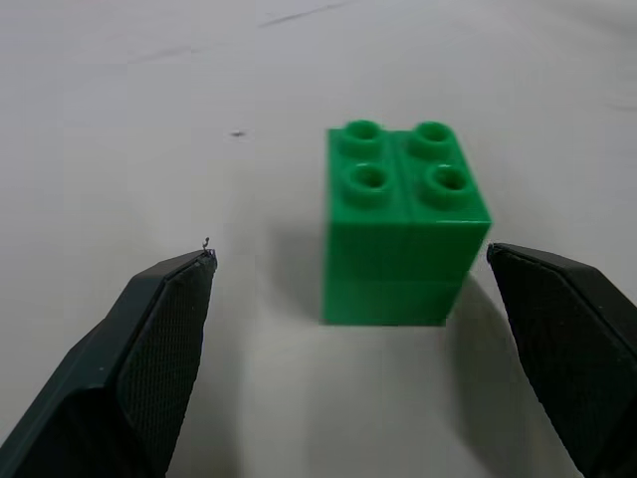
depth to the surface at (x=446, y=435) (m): 0.09
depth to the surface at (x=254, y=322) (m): 0.11
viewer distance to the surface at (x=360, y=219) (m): 0.08
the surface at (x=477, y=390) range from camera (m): 0.09
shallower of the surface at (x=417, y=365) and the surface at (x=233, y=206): surface at (x=417, y=365)
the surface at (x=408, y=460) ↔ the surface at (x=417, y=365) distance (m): 0.02
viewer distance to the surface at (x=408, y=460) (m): 0.08
